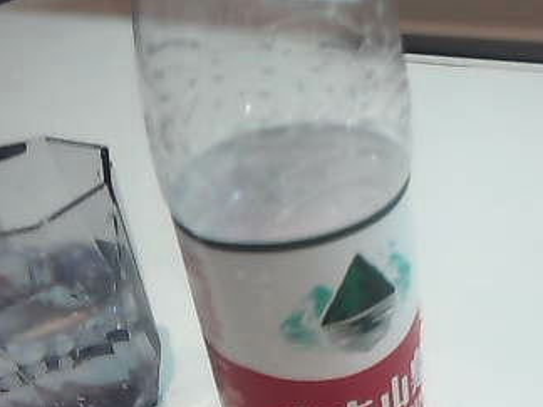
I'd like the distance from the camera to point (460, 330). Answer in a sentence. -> Relative to the camera, point (460, 330) sits at a depth of 12.8 inches.
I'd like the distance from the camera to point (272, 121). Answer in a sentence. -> Relative to the camera, point (272, 121) sits at a depth of 6.4 inches.
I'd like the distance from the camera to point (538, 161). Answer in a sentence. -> Relative to the camera, point (538, 161) sits at a depth of 17.7 inches.
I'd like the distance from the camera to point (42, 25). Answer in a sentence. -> Relative to the camera, point (42, 25) sits at a depth of 36.2 inches.
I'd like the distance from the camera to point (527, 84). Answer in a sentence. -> Relative to the camera, point (527, 84) sits at a depth of 22.0 inches.
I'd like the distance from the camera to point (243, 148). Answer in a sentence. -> Relative to the camera, point (243, 148) sits at a depth of 6.5 inches.
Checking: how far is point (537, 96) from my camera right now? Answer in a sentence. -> The z-distance from the camera to point (537, 96) is 21.2 inches.
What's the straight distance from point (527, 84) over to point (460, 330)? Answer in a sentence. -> Point (527, 84) and point (460, 330) are 11.7 inches apart.
